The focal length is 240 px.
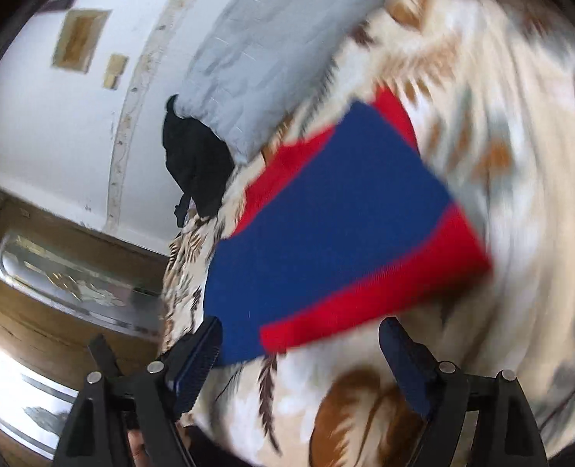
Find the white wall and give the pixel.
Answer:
[62, 135]

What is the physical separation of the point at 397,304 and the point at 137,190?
4.623 feet

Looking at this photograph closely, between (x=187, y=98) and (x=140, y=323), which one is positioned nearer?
(x=187, y=98)

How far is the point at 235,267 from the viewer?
366 mm

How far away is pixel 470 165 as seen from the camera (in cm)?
11.6

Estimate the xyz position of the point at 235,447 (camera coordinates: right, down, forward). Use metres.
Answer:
(-0.076, 0.287, 0.219)

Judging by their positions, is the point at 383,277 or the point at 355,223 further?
the point at 355,223

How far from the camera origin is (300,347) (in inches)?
7.66

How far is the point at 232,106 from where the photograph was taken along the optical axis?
0.474 m

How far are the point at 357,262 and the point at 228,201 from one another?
511 mm

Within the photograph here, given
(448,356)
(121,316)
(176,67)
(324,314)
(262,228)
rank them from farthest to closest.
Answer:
(121,316), (176,67), (262,228), (324,314), (448,356)

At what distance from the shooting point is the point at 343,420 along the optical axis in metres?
0.129

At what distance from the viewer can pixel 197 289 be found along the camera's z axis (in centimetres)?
59.7

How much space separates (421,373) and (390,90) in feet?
0.936

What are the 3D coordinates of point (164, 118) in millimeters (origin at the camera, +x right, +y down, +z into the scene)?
(-495, -472, 782)

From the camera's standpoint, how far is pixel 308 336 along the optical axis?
18.6 centimetres

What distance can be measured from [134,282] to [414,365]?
1583 mm

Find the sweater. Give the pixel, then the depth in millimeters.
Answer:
(332, 227), 213 millimeters

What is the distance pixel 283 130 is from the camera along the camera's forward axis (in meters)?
0.476
